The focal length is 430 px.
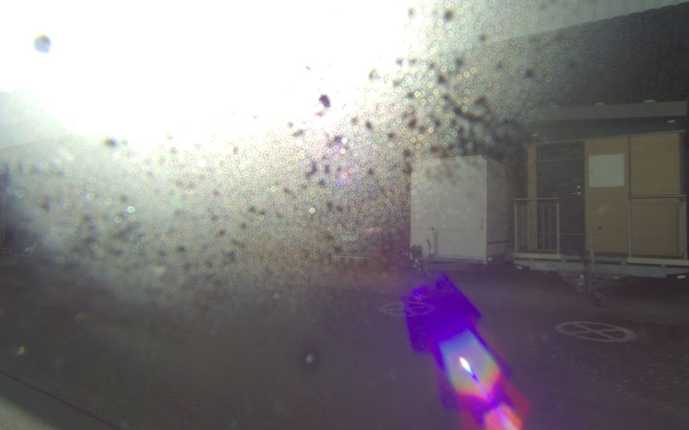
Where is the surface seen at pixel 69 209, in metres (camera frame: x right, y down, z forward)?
(-10.45, -0.23, 16.96)

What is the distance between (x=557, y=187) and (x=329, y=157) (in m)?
17.0

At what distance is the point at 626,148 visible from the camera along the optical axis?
7.03 metres

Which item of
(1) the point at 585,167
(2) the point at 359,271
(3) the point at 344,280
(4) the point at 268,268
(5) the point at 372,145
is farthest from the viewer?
(5) the point at 372,145

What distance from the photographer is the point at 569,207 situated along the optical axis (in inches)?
301

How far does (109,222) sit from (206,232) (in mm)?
4793

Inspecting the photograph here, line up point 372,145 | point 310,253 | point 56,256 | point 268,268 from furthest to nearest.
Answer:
point 372,145 → point 56,256 → point 310,253 → point 268,268

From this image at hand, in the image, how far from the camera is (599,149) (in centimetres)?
728

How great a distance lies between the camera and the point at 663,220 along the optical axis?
673 cm

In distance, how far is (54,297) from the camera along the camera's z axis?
7701mm

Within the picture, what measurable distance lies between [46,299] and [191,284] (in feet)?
7.63

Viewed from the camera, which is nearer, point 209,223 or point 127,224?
point 209,223

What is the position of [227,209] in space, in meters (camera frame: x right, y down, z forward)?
(-3.64, -0.18, 13.63)

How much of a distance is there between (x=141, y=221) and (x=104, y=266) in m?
2.85

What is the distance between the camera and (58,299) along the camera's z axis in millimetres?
7512

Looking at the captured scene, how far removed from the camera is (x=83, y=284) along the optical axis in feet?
29.5

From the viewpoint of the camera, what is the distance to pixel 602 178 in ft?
23.7

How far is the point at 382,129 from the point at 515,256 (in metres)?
10.3

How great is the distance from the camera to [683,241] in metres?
6.45

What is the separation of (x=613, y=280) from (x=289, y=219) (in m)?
9.50

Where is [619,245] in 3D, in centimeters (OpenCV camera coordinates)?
(478, 51, 711)

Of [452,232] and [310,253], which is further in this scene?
[310,253]

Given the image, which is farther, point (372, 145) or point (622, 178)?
point (372, 145)
